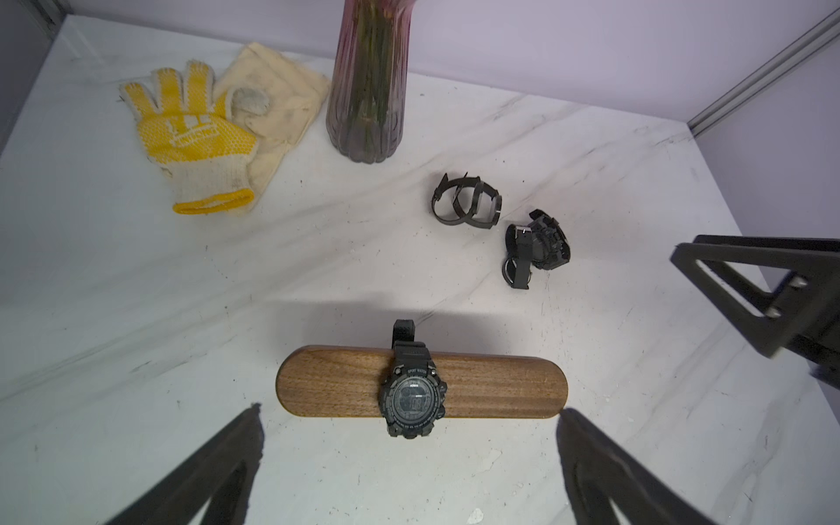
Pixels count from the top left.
Q: Work out how far the gripper fingertips are from the stand located at (500, 386). [meters] Leave out the unit.
A: 0.19
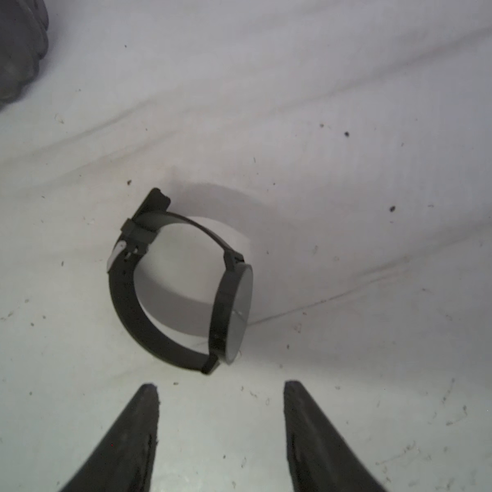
Q: Work out how far the gripper fingertips are from the black watch located at (233, 306). [meters] Leave out the unit.
A: 0.03
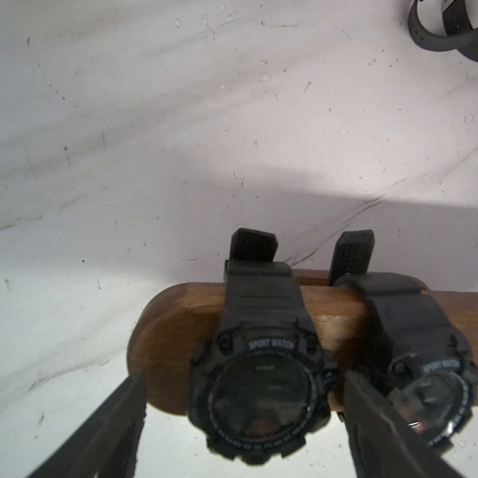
Q: Work out how far the gripper fingertips are from the watch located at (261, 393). [meters] Leave out the unit.
A: 0.01
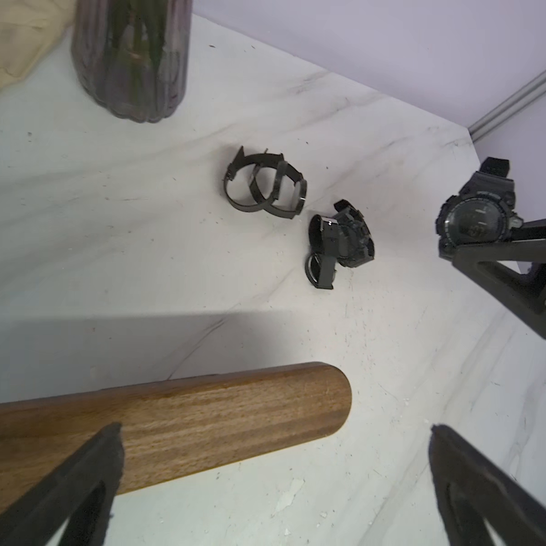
Q: Work out how far the gripper fingertips are from the black digital watch located at (474, 219). [meters] Leave out the unit.
A: 0.21
